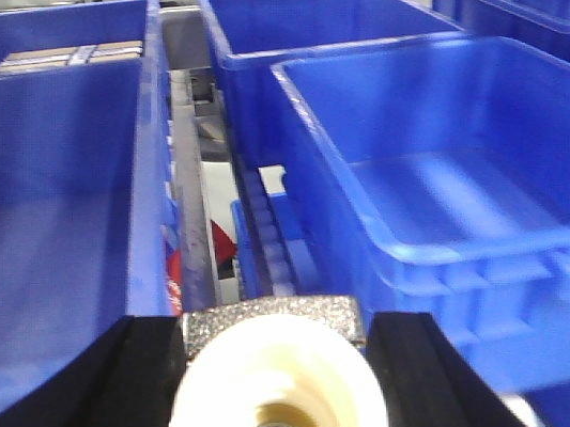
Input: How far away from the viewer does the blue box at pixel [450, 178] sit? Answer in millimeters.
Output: 724 millimeters
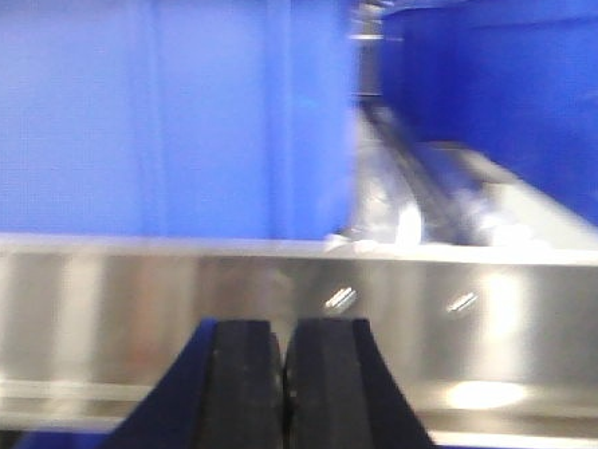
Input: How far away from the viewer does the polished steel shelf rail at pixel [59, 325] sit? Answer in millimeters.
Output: 319 millimeters
